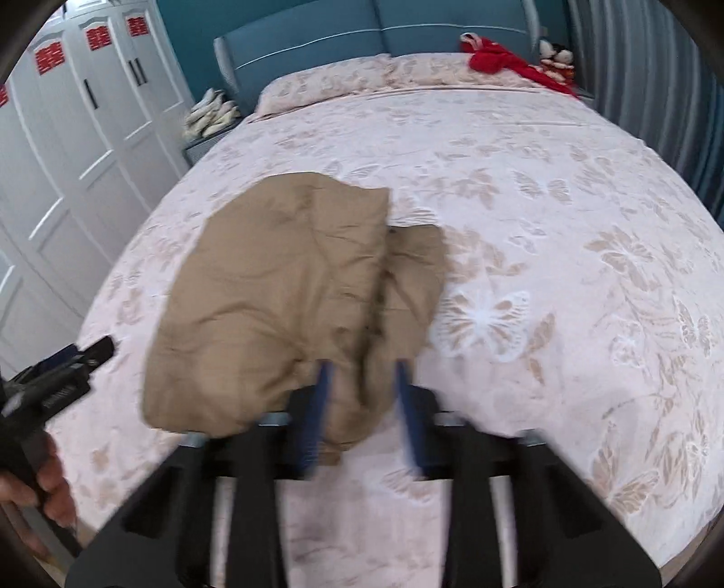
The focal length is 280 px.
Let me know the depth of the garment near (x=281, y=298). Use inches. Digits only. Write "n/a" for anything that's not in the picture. 8.5
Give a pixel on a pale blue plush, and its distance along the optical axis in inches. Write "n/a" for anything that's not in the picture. n/a
